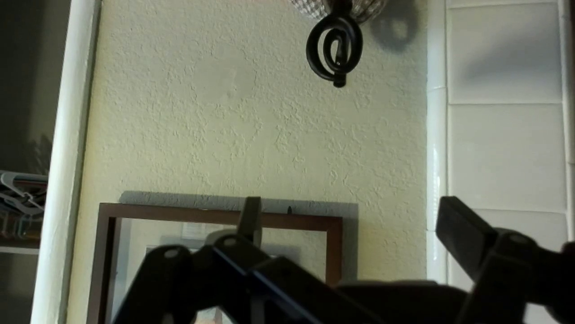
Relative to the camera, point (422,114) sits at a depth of 0.37 m.
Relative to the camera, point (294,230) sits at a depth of 0.38 m.
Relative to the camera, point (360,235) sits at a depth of 0.37 m.
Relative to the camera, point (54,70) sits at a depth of 1.57 m.
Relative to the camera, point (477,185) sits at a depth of 0.33 m.
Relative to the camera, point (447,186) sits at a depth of 0.34 m.
